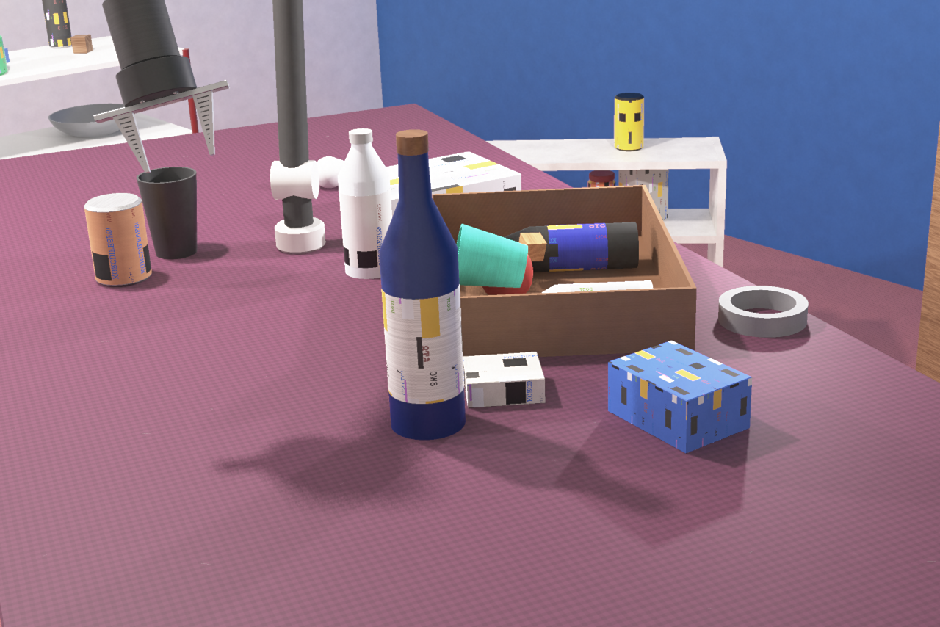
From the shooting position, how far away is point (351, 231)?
5.588ft

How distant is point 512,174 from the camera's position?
1934 mm

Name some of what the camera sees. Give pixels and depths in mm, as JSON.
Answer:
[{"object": "bottle", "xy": [586, 247], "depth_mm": 1675}]

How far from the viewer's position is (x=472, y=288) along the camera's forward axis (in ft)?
5.461

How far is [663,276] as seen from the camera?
1644 millimetres

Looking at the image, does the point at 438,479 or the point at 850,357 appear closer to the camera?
the point at 438,479

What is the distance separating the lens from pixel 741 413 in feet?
4.177

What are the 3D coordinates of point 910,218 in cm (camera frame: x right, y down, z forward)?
(133.7, -28.9, 396.1)

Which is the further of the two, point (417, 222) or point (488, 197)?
point (488, 197)

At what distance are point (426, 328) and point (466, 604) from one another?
30.8 cm

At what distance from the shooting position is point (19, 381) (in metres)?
1.461

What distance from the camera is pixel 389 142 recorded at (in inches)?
93.56

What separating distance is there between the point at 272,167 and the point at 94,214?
0.251 meters

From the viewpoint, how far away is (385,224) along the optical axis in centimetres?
170.7

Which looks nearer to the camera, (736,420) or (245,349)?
(736,420)

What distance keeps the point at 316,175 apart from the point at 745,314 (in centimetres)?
65.4

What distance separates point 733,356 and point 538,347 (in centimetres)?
21.6

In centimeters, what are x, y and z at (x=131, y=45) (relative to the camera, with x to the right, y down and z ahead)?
(-32.8, -26.0, 126.3)
